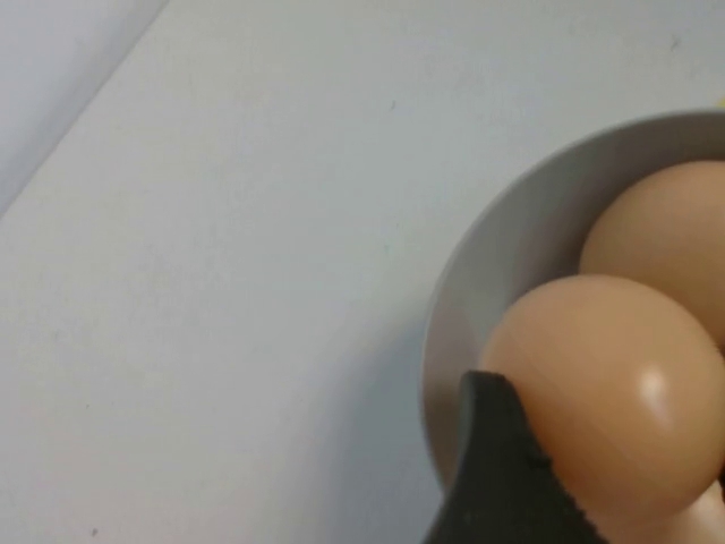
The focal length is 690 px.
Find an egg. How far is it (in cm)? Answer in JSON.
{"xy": [615, 373], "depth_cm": 12.0}
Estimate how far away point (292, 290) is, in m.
0.260
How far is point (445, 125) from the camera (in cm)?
25.9
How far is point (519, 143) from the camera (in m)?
0.244
